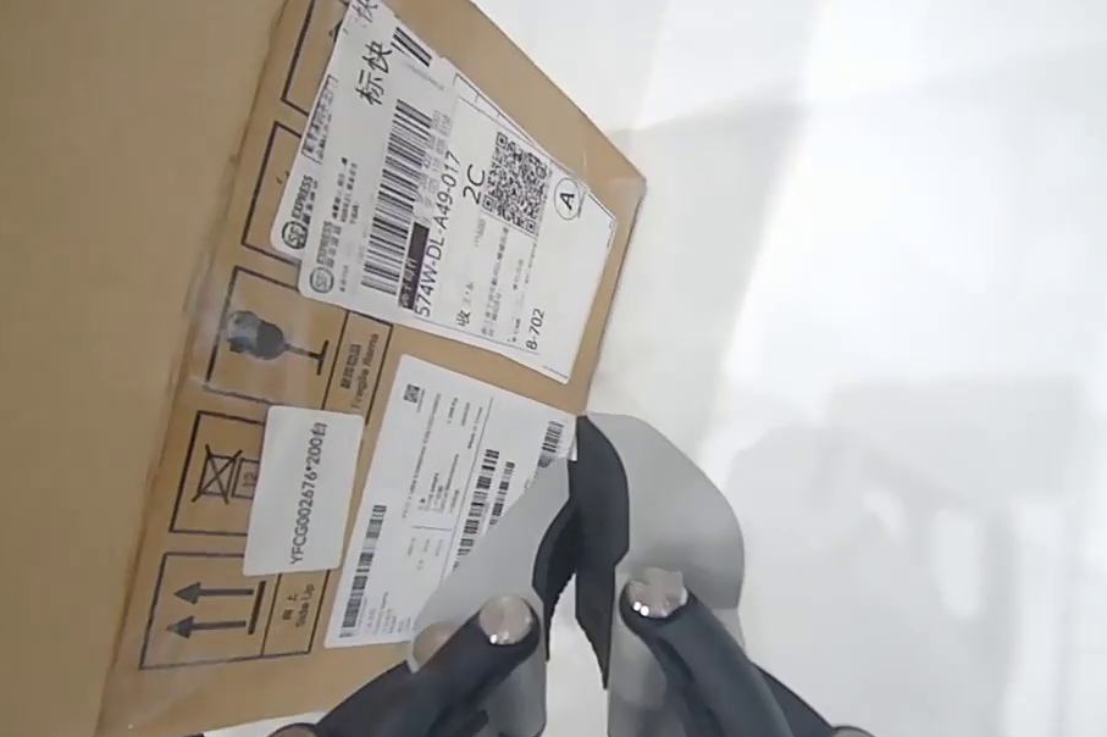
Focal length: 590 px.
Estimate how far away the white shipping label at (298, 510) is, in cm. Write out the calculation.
Physical size: about 5.0 cm
Edges: (289, 570), (316, 409)
Size in the image = sqrt((316 - 289)^2 + (570 - 409)^2) = 163 px
Depth = focal length * physical size / size in the image = 590 * 5.0 / 163 = 18.1 cm
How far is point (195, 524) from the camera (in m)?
0.15
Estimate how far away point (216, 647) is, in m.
0.17
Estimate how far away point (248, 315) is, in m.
0.15
